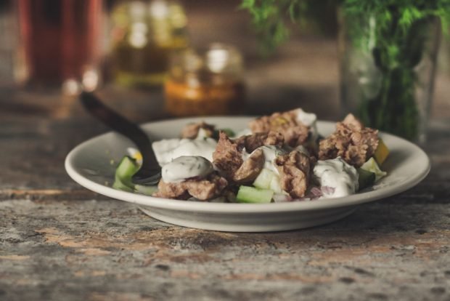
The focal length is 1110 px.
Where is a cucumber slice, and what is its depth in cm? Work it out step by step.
Location: (253, 195)
Edges: (236, 195), (273, 195)
Size in the image = 273 - 236 = 37 px
True size: about 2.3 cm
Depth = focal length * true size / size in the image = 1110 * 2.3 / 37 = 69.0 cm
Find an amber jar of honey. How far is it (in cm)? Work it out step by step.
Location: (205, 82)
Edges: (165, 97), (242, 68)
Size in the image = sqrt((242 - 165)^2 + (97 - 68)^2) = 82 px
True size: about 7.5 cm
Depth = focal length * true size / size in the image = 1110 * 7.5 / 82 = 101.5 cm
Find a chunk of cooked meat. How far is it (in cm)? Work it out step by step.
Location: (193, 188)
Edges: (153, 194), (227, 184)
Size in the image = sqrt((227 - 153)^2 + (194 - 184)^2) = 75 px
True size: about 4.5 cm
Depth = focal length * true size / size in the image = 1110 * 4.5 / 75 = 66.6 cm
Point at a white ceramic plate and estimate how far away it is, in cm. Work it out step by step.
Location: (239, 216)
Edges: (68, 172), (419, 181)
Size in the image = sqrt((419 - 68)^2 + (181 - 172)^2) = 351 px
True size: about 21.9 cm
Depth = focal length * true size / size in the image = 1110 * 21.9 / 351 = 69.3 cm
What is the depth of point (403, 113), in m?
0.876
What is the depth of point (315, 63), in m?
1.323
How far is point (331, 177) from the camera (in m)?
0.683
